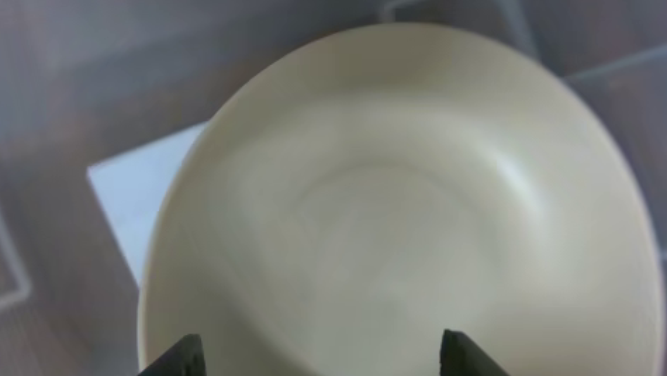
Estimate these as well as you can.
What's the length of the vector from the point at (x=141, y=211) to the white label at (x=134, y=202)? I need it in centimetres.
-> 0.6 cm.
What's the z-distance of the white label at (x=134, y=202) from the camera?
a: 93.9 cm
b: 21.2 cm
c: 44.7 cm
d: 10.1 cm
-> b
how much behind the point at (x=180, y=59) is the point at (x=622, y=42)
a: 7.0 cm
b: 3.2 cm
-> a
